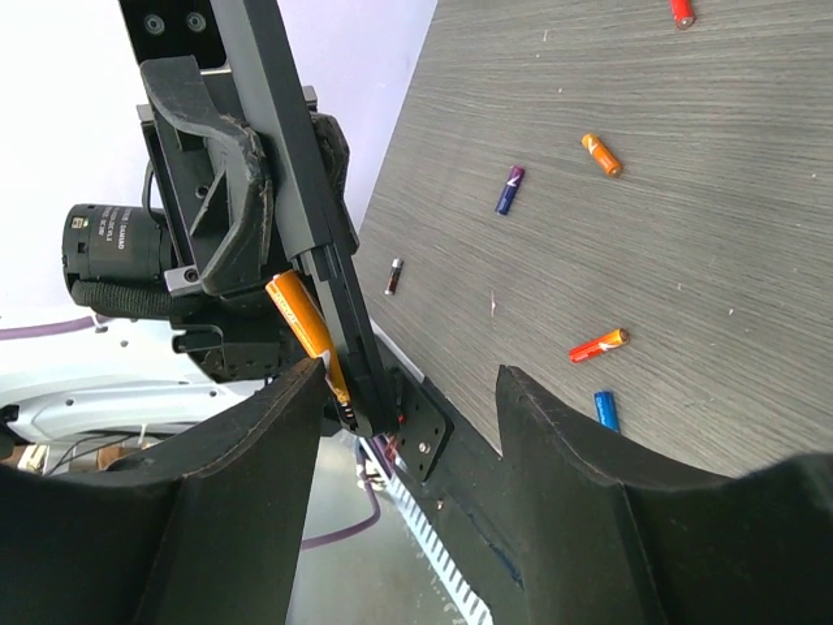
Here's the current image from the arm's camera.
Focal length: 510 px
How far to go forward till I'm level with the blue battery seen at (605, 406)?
3.2 inches

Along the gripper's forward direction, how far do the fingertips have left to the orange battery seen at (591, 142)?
9.8 inches

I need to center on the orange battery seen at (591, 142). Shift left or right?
right

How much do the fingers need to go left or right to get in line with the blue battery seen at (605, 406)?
right 4.8 inches

